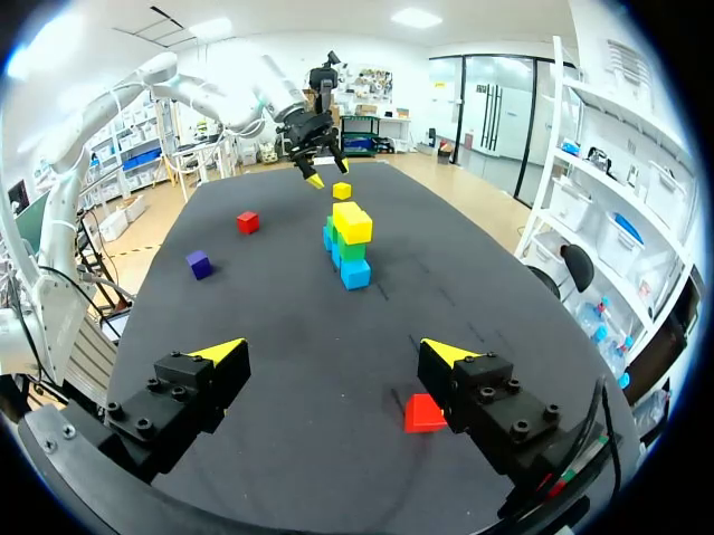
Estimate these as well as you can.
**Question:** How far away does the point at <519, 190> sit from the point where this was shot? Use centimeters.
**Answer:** The depth is 287.9 centimeters.

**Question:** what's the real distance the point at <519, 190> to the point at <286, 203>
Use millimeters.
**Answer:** The distance is about 3721 millimeters.

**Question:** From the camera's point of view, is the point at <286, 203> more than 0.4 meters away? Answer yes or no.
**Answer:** yes

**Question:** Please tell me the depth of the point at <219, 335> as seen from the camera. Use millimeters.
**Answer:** Roughly 234 millimeters from the viewpoint.

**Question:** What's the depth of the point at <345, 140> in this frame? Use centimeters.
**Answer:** Estimated at 372.7 centimeters.

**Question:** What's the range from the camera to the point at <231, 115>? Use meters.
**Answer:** It's about 0.390 meters away.

